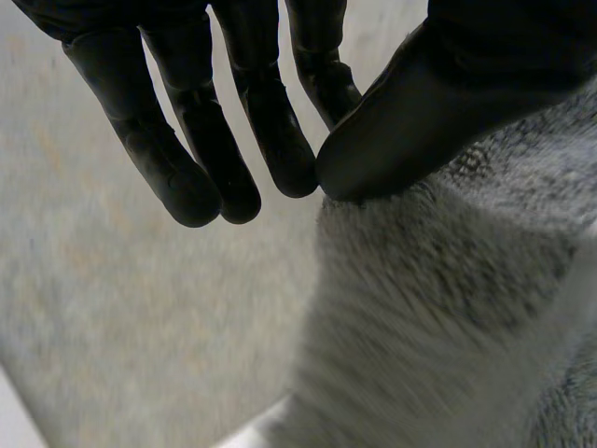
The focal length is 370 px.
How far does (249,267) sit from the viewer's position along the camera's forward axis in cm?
69.5

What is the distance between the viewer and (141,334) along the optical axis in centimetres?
64.4

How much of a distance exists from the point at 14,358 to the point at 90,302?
143mm

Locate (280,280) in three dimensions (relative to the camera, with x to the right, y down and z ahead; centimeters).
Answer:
(-3.7, 10.3, 70.7)

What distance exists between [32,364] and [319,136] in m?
0.652

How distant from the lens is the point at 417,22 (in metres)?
0.821

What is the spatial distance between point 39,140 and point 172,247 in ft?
0.950

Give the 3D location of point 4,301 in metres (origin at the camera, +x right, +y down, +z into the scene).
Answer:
(-0.489, 0.124, 0.601)

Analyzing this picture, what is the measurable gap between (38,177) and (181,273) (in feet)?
0.954

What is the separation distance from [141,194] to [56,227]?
149mm

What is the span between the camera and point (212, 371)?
0.666 m

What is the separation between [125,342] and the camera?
0.638 metres

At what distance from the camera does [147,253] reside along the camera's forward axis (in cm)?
65.6

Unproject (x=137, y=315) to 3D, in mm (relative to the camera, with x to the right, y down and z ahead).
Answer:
(-286, 156, 645)

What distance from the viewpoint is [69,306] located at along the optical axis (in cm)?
62.2

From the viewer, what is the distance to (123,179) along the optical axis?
2.147 feet

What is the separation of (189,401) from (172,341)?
114 millimetres

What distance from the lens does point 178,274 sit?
66.5cm
